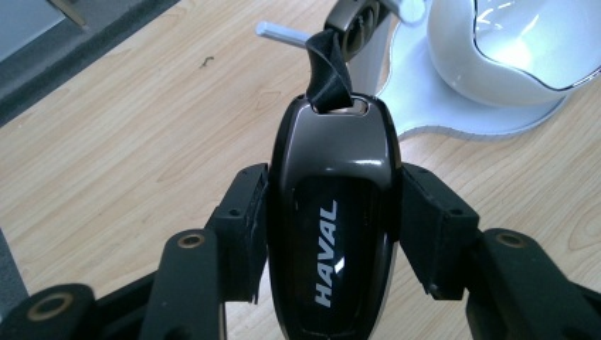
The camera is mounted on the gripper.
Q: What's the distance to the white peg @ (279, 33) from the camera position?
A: It's 0.151m away.
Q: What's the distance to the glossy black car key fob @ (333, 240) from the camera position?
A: It's 0.094m away.
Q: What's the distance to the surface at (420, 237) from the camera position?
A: It's 0.083m away.
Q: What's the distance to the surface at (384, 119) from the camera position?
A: It's 0.095m away.
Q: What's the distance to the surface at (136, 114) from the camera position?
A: It's 0.335m away.
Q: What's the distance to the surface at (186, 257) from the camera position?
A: It's 0.066m away.
